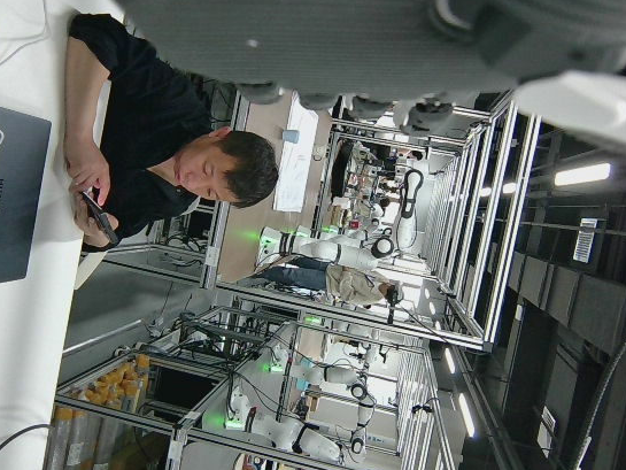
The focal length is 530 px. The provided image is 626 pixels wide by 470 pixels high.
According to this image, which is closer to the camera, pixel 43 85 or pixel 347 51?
pixel 347 51

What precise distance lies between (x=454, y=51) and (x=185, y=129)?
3.784ft

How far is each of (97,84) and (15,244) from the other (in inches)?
12.89

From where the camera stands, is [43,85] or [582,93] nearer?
[582,93]

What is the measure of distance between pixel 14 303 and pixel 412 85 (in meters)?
1.054

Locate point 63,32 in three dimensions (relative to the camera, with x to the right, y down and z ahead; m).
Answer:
(-0.455, -0.369, 0.967)

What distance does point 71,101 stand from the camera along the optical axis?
988 mm

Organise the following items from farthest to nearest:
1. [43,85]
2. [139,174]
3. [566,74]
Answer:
[139,174] > [43,85] > [566,74]

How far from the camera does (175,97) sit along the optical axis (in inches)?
45.66

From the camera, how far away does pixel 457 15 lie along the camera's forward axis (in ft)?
0.306

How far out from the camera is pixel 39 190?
0.983 meters

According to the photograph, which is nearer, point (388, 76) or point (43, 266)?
point (388, 76)

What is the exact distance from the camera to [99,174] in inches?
39.80

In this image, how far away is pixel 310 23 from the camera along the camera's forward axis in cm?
10.0

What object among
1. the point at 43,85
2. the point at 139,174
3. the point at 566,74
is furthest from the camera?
the point at 139,174

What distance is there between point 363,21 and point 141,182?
1172 millimetres

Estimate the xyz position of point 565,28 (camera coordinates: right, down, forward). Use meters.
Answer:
(0.040, -0.033, 0.083)

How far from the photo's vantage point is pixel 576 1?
0.079m

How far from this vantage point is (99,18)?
0.978 meters

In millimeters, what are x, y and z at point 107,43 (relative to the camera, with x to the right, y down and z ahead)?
(-381, -356, 982)

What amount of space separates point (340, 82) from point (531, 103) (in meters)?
0.041

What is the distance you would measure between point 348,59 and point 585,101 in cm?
4.8

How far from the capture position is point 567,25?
8.3 cm
